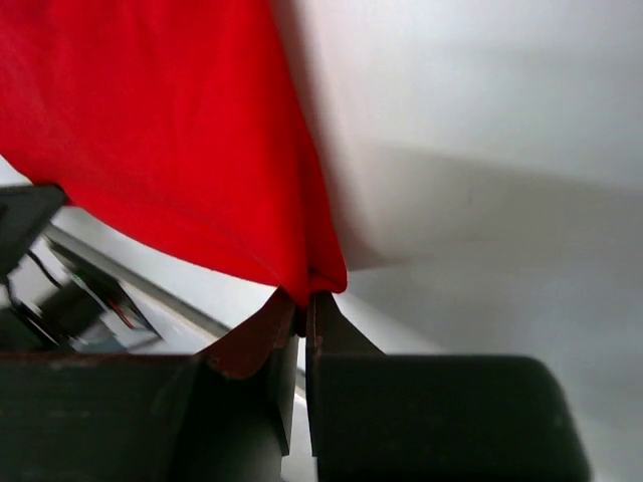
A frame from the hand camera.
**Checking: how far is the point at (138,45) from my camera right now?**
about 12.7 cm

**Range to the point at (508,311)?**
about 11.2 cm

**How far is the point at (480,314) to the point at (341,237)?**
about 5.1 cm

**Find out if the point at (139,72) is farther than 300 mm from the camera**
no

